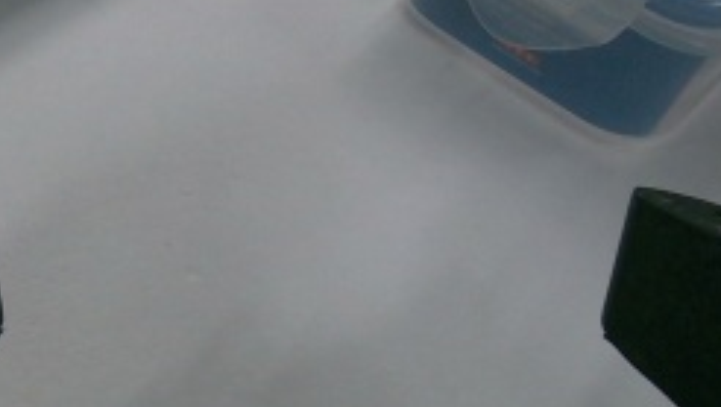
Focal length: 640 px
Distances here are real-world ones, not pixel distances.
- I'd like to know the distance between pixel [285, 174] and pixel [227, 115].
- ~1.0 inches
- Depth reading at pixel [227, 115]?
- ~6.7 inches
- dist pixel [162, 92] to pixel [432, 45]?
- ~3.1 inches
